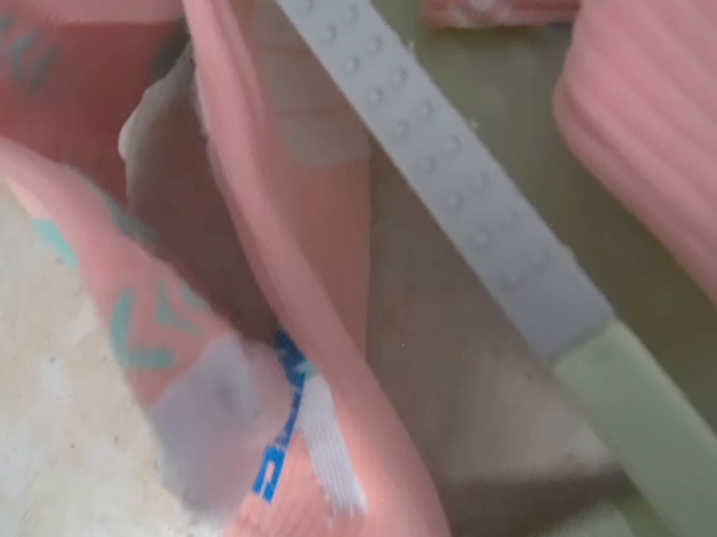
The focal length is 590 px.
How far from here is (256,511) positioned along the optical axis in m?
0.151

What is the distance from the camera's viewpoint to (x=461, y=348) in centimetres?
16.6

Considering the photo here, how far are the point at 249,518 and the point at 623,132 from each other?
0.385ft

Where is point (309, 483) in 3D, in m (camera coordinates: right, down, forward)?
(-0.013, 0.048, 0.147)

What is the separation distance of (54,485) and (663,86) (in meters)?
0.199

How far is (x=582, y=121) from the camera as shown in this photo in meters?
0.110

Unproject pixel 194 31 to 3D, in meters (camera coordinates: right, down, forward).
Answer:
(-0.028, -0.037, 0.095)

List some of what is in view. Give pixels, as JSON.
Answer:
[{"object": "salmon-pink sock", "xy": [273, 296]}]

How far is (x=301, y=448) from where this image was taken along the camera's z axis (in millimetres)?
149

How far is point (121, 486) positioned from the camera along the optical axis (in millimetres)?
186

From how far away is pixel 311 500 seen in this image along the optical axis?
14.5cm

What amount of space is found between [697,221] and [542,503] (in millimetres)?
85

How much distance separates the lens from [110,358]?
19.0 cm

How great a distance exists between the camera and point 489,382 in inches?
6.47
